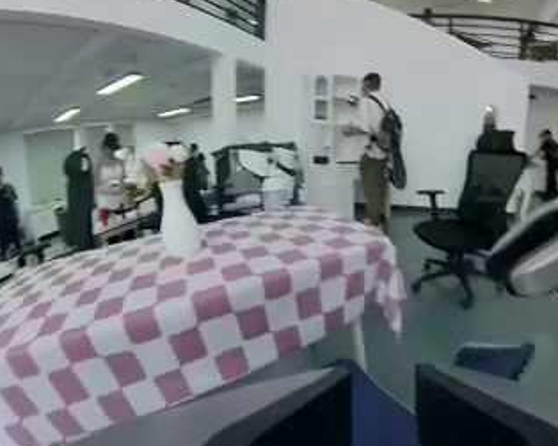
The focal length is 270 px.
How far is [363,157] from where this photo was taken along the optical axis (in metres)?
2.695

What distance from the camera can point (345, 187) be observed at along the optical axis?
3.190 metres

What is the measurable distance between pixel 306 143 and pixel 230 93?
127.7 centimetres

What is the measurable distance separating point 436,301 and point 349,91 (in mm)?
2810

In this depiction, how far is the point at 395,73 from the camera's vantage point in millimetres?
3055

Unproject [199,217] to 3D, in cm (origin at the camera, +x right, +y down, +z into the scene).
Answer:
(-70.4, -4.9, 252.5)

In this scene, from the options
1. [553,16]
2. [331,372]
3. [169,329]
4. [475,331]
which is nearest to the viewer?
[331,372]

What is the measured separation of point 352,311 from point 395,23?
13.022 feet

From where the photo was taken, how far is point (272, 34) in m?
3.856

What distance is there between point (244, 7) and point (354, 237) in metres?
4.694

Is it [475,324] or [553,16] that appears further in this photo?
[553,16]

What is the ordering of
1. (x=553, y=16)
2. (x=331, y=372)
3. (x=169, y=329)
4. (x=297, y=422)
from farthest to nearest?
(x=553, y=16) → (x=169, y=329) → (x=331, y=372) → (x=297, y=422)

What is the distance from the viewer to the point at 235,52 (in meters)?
3.682

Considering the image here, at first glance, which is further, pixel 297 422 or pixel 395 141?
pixel 395 141

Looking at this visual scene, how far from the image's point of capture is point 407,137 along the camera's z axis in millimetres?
3110

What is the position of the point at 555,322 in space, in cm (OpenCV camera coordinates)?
(150.6, 58.1, 90.2)

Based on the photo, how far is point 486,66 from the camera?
256.1cm

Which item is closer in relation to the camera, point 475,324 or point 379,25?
point 475,324

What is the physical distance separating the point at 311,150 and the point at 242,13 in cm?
263.1

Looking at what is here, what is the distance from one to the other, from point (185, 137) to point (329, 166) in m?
3.690

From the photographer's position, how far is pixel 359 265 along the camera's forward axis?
0.670 m

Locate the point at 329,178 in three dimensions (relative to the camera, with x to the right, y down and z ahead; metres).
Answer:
(0.582, -0.538, 3.181)

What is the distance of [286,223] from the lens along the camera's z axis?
3.179ft
